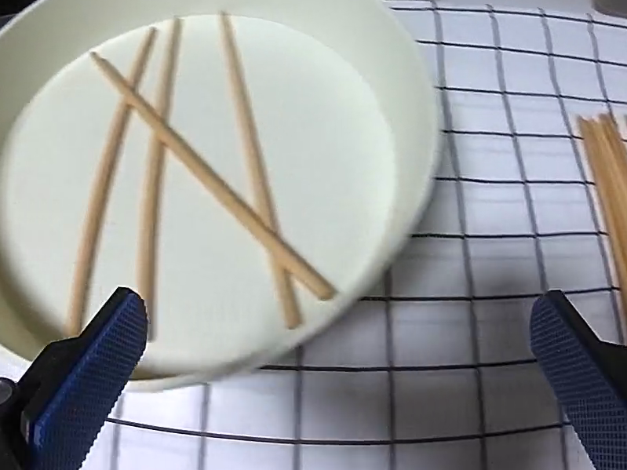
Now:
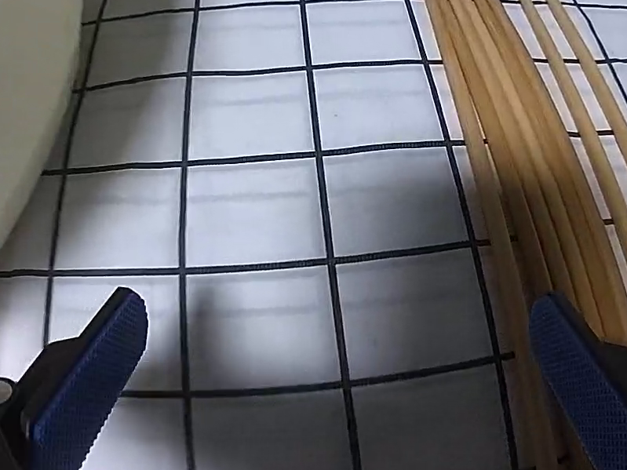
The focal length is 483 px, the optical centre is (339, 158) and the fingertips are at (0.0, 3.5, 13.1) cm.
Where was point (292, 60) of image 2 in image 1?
[514, 176]
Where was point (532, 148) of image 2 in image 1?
out of view
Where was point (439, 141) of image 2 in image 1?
[594, 232]
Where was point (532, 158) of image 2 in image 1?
out of view
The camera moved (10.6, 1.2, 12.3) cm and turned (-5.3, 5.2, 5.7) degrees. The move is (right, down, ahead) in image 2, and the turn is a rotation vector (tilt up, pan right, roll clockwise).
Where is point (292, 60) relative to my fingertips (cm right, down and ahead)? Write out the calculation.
Match in image 1: (514, 176)
Lens distortion: too large to triangulate
Depth: about 18.9 cm
Right of the camera = (x - centre x) * depth / focal length = (292 - 339) * 18.9 / 483 = -1.8 cm
Down from the camera = (y - centre y) * depth / focal length = (60 - 158) * 18.9 / 483 = -3.8 cm
Offset = (right, down, depth) - fingertips = (-1.8, -3.8, 18.9) - (0.0, 3.5, 13.1) = (-1.8, -7.3, 5.8) cm
Is that point where the fingertips would close? no
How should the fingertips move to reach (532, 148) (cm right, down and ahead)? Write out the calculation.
Match in image 1: out of view, so can't triangulate
Depth: about 17.0 cm
Right of the camera: about 7.2 cm
Down from the camera: about -0.4 cm
Offset = (right, down, depth) - fingertips = (7.2, -0.4, 17.0) - (0.0, 3.5, 13.1) = (7.2, -3.9, 3.9) cm
Is that point where the fingertips would close? no
